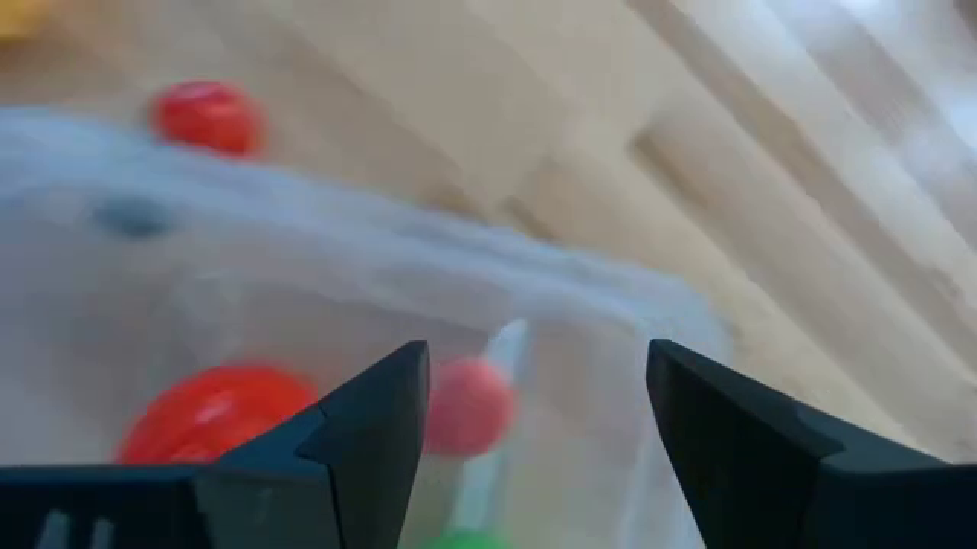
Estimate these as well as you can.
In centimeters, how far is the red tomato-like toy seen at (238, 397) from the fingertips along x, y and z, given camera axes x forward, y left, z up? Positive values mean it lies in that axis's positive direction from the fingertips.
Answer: (1.5, 7.4, -1.2)
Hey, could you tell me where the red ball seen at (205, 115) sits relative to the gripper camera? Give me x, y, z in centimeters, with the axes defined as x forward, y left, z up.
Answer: (13.4, 7.8, 4.4)
